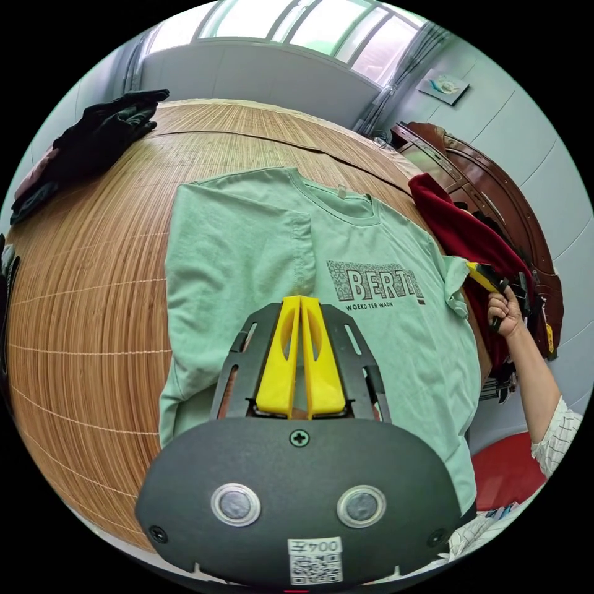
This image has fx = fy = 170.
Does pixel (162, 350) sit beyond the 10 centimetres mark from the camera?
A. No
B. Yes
B
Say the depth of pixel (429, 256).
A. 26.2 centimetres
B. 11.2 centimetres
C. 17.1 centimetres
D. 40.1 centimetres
D
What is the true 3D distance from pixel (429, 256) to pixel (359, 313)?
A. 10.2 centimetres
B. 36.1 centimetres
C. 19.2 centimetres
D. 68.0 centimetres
B
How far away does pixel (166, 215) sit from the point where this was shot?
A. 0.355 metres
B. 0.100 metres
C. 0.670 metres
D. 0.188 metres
D
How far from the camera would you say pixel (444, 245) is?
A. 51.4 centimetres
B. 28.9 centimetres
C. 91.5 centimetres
A
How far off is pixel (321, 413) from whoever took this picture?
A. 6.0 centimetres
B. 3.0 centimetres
A
